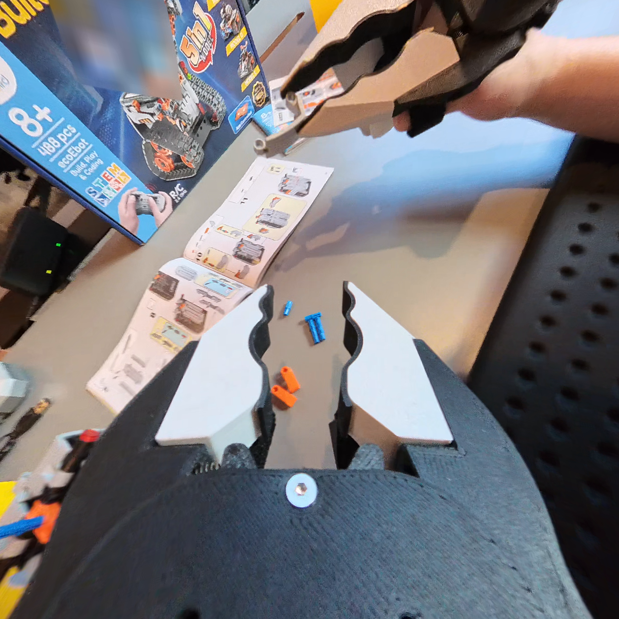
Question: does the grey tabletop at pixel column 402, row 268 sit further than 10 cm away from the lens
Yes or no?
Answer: yes

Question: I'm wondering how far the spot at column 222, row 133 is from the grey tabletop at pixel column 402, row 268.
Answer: around 34.1 cm

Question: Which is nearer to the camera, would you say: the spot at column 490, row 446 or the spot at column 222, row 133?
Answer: the spot at column 490, row 446

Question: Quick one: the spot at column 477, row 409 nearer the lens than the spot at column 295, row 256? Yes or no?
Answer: yes

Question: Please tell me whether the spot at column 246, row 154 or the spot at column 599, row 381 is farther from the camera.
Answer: the spot at column 246, row 154

